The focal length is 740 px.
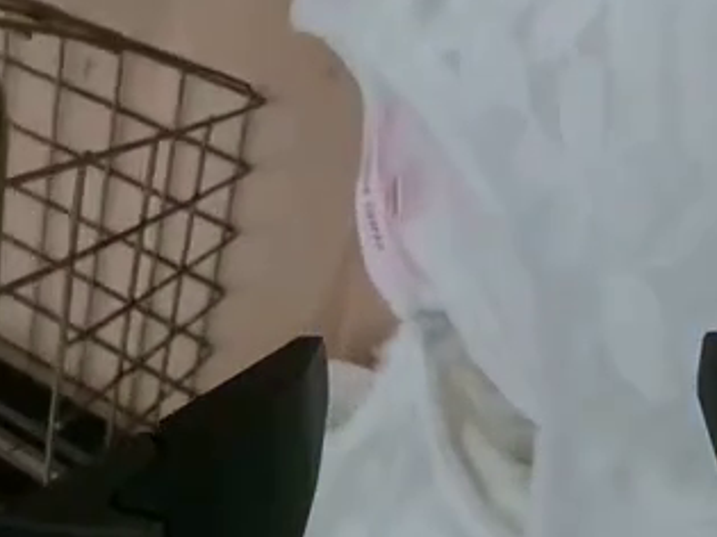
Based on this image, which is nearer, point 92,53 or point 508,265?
point 508,265

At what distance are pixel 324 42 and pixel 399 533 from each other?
0.580 ft

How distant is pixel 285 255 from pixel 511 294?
0.091 meters

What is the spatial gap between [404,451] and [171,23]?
0.177 meters

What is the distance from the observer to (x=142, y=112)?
0.946ft

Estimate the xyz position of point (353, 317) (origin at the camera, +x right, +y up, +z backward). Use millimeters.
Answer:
(-1, -18, -279)

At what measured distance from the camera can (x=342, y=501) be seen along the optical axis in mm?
283

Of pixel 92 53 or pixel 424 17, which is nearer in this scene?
pixel 424 17

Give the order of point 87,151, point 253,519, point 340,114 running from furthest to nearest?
1. point 87,151
2. point 340,114
3. point 253,519

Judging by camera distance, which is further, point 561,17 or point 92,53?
point 92,53

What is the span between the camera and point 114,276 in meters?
0.317

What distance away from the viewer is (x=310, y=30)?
0.234 meters

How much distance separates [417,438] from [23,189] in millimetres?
196

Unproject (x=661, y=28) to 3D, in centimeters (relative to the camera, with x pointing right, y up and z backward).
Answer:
(8.3, 6.6, -19.1)

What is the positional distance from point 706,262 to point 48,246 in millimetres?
258

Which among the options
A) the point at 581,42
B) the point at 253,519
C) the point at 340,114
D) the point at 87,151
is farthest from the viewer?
the point at 87,151

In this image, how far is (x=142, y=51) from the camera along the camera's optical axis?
0.891 feet

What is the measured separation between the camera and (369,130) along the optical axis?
0.242 m

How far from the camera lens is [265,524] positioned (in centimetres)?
8.4

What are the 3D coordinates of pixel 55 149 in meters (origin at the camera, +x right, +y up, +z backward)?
(-0.122, 0.049, -0.311)

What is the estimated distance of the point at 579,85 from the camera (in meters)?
0.207

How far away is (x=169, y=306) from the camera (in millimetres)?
314

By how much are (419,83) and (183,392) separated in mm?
176
